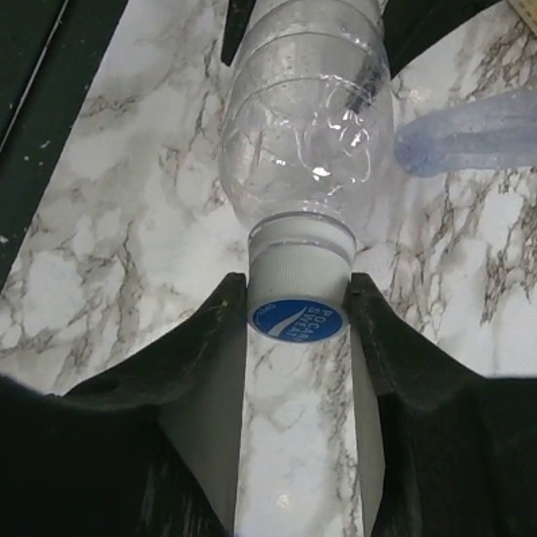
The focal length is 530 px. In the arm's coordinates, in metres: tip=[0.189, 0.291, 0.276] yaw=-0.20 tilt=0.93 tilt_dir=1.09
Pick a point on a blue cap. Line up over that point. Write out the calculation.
Blue cap: pixel (299, 319)
Where the gripper would land: (300, 286)
Offset right in the image: about -0.003 m
Offset up in the image: about -0.008 m
Image right, in the arm's axes = (cos(yaw), sin(yaw)) = (cos(-0.20), sin(-0.20)) = (0.980, -0.199)
Image up, in the arm's axes = (-sin(yaw), cos(yaw)) = (0.199, 0.980)
Move = offset right * image right + offset up * image up = -0.003 * (0.980, -0.199) + (-0.008) * (0.199, 0.980) = (-0.005, -0.007) m
Goal = tip + move = (0.189, 0.291) + (-0.005, -0.007) = (0.184, 0.284) m
Length of the move = sqrt((-0.005)^2 + (-0.007)^2) = 0.009 m
Already lined up (within 0.02 m)? 0.009 < 0.02, so yes
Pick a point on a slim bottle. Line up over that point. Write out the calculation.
Slim bottle: pixel (521, 131)
Where the gripper would land: (300, 286)
Offset right in the image: about 0.177 m
Offset up in the image: about 0.071 m
Image right, in the arm's axes = (cos(yaw), sin(yaw)) = (cos(-0.20), sin(-0.20)) = (0.980, -0.199)
Image up, in the arm's axes = (-sin(yaw), cos(yaw)) = (0.199, 0.980)
Move = offset right * image right + offset up * image up = 0.177 * (0.980, -0.199) + 0.071 * (0.199, 0.980) = (0.188, 0.034) m
Goal = tip + move = (0.189, 0.291) + (0.188, 0.034) = (0.377, 0.325) m
Length of the move = sqrt(0.188^2 + 0.034^2) = 0.191 m
Already lined up (within 0.02 m)? 0.191 >= 0.02, so no
